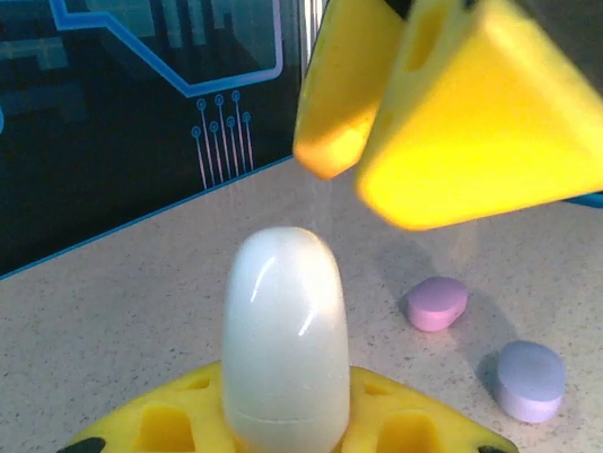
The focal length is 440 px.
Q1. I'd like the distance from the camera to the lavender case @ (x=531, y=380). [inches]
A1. About 11.4in

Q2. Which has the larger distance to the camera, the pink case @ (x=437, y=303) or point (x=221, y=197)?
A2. Point (x=221, y=197)

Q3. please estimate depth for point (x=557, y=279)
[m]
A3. About 0.434m

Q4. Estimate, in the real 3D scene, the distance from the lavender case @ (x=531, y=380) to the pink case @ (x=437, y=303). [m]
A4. About 0.094m

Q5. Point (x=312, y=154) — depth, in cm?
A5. About 14.5cm

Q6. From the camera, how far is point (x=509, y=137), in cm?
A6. About 6.1cm

